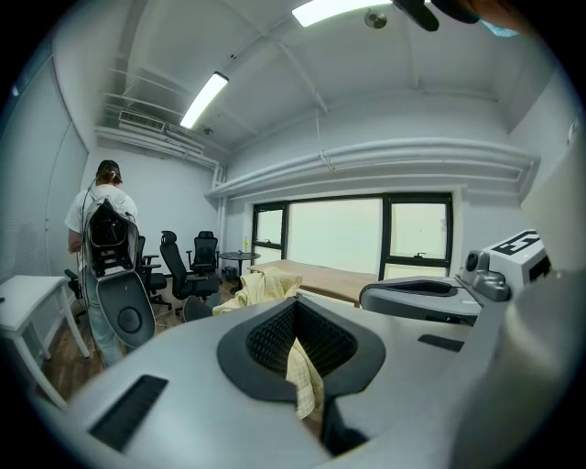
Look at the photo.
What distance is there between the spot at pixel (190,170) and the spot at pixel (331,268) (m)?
~3.942 meters

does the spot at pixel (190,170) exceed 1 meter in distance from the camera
yes

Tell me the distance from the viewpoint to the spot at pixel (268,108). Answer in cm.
Looks like 208.7 centimeters.

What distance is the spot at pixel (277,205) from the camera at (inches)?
119.4 inches from the camera.

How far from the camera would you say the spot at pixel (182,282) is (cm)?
Around 158.0 centimeters.

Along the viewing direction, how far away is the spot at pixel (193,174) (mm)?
Approximately 2968 millimeters.

